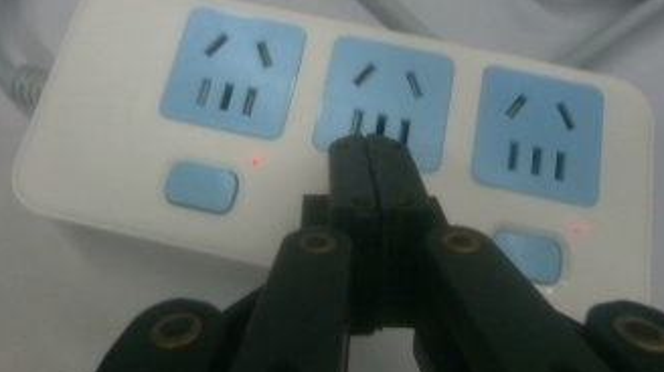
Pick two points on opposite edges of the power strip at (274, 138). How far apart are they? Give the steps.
Real span ≈ 16.4 cm
Opposite edges: (44, 92), (650, 213)
Span in pixels = √((650 − 44)² + (213 − 92)²) = 618 px
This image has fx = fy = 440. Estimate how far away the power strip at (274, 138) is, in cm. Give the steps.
Distance from the camera = focal length × real span ÷ span in pixels = 440 × 16.4 ÷ 618 = 11.7 cm
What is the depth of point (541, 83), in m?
0.122
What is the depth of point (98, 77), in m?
0.120
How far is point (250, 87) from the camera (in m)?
0.119
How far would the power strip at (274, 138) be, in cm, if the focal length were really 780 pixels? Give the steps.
Distance from the camera = focal length × real span ÷ span in pixels = 780 × 16.4 ÷ 618 = 20.7 cm
